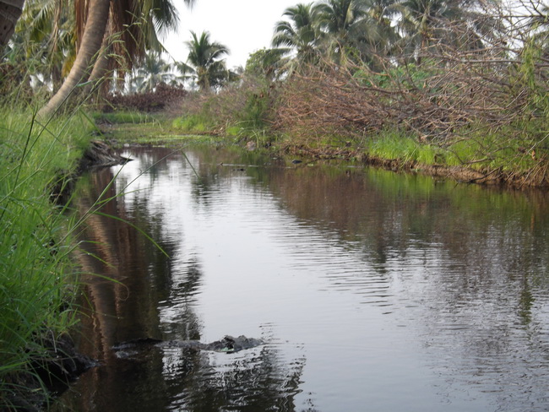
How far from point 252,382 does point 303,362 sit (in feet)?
1.31

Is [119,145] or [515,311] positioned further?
[119,145]

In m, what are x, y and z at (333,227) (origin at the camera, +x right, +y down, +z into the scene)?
(0.72, 0.26, 8.93)

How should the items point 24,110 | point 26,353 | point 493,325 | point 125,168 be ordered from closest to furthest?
point 26,353 → point 493,325 → point 24,110 → point 125,168

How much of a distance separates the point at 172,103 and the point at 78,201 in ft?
128

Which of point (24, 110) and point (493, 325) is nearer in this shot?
point (493, 325)

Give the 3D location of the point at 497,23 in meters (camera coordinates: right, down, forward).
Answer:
(3.27, -2.67, 10.68)

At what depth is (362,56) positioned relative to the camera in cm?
4000

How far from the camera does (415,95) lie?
1444 cm

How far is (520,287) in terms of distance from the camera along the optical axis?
586cm

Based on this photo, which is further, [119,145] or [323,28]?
[323,28]

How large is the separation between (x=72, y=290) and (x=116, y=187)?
862cm

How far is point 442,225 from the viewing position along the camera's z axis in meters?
8.94

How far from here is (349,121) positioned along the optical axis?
1706 centimetres

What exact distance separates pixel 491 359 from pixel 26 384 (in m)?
2.51

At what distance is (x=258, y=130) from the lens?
27.6 metres

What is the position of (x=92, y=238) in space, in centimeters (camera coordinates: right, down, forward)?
(-204, 36, 818)

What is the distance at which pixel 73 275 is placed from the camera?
6.06 m

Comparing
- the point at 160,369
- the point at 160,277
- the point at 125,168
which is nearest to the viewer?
the point at 160,369

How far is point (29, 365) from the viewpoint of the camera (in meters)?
3.61

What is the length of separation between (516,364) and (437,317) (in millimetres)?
982

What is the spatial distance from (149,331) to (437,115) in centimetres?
974

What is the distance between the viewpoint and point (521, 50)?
408 inches
